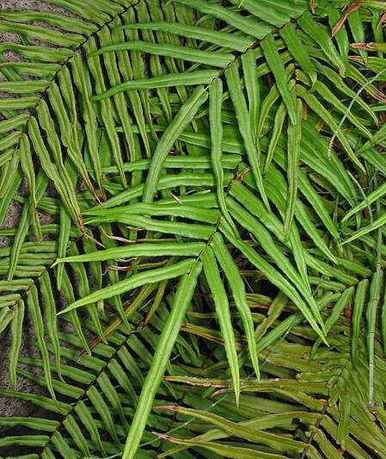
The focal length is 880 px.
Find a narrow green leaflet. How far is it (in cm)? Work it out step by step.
Position in the image: (217, 145)
Opposite edges: (212, 83), (235, 233)
Apparent size = sqrt((235 - 212)^2 + (233 - 83)^2) = 152 px
Actual size ≈ 9.0 cm
Depth = focal length * actual size / apparent size = 880 * 9.0 / 152 = 52.1 cm
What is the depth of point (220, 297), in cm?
48.1
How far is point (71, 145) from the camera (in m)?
0.558
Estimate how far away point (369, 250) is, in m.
0.617
